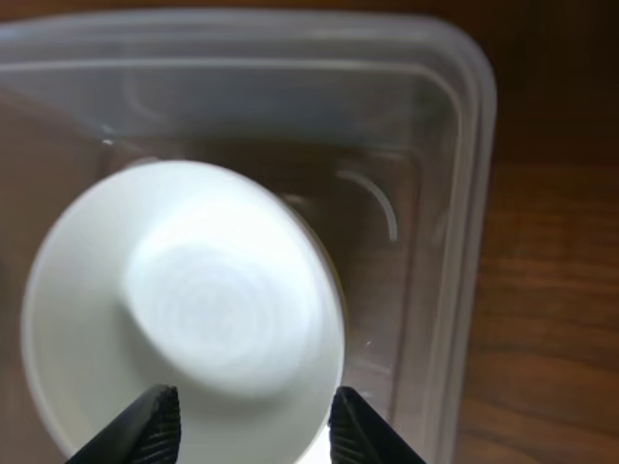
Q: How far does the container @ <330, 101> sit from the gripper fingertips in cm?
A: Roughly 11.8 cm
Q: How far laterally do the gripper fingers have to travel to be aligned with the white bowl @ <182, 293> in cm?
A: Left 2.5 cm
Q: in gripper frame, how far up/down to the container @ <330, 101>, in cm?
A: Up 5.2 cm
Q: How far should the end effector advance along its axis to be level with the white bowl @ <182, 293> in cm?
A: Roughly 7.9 cm
